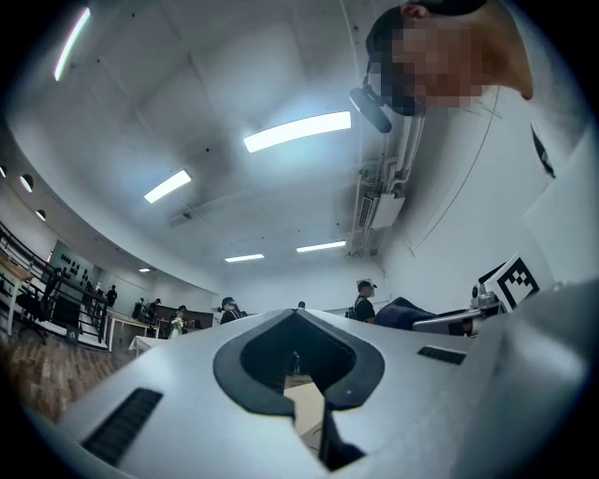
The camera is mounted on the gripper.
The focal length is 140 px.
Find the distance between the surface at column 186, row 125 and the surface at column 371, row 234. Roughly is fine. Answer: 4.79 meters
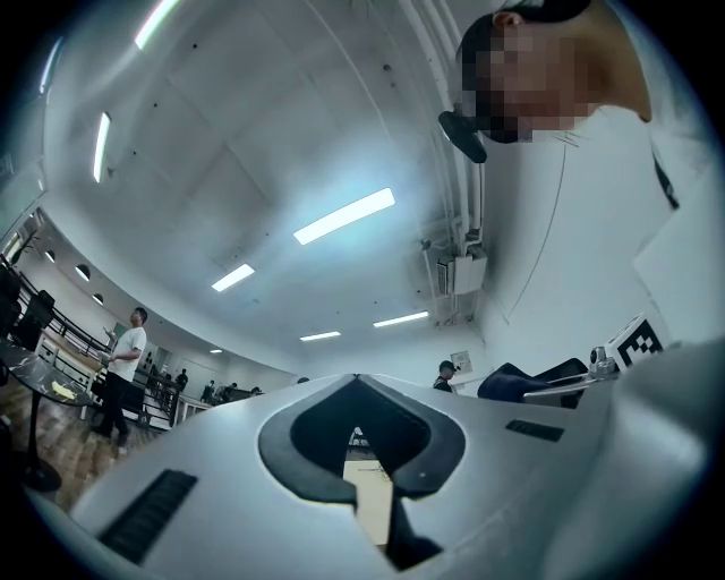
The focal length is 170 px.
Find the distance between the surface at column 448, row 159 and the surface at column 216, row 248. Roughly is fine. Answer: 4.30 meters
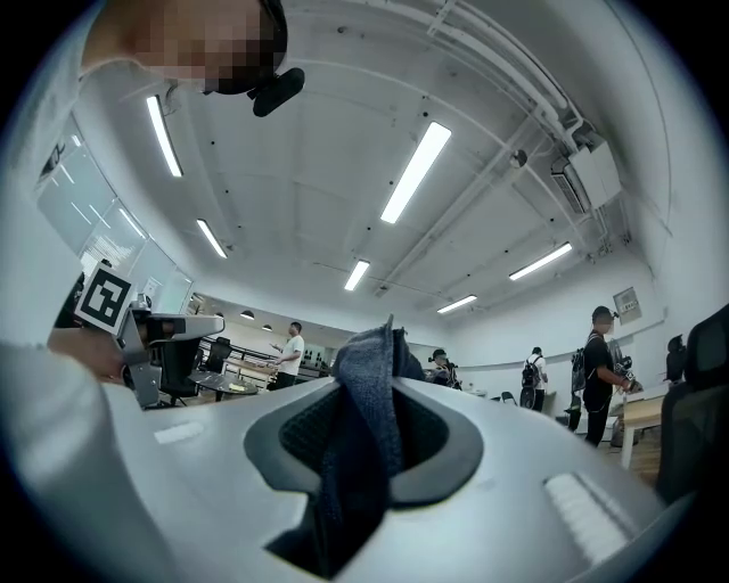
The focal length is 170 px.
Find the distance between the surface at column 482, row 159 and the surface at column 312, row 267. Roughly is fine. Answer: 4.39 meters
